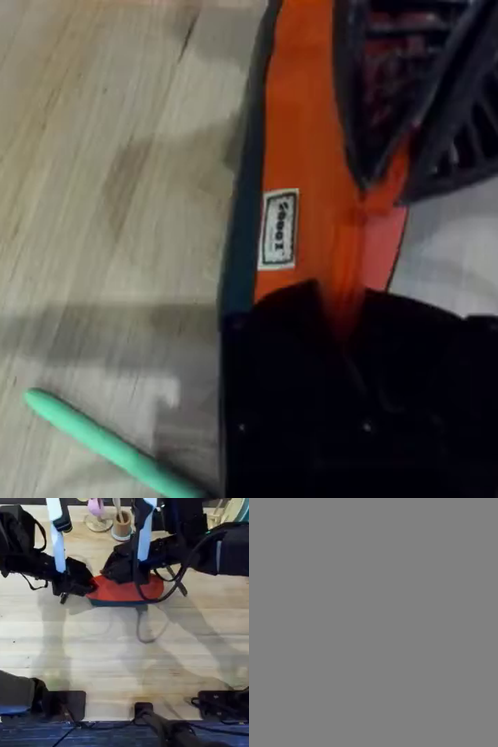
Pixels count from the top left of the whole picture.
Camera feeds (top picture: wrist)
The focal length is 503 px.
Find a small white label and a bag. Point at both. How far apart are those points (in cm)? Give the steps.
Small white label: at (280, 229), depth: about 20.5 cm
Bag: at (306, 180), depth: about 19.8 cm
Difference in the image plane: about 2.1 cm
Depth difference = 20.5 - 19.8 = 0.7 cm
Total distance = sqrt(difference in the image plane^2 + depth difference^2) = sqrt(2.1^2 + 0.7^2) = 2.2 cm
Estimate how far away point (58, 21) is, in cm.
28.6
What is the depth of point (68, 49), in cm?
28.3
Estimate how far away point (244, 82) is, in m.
0.288
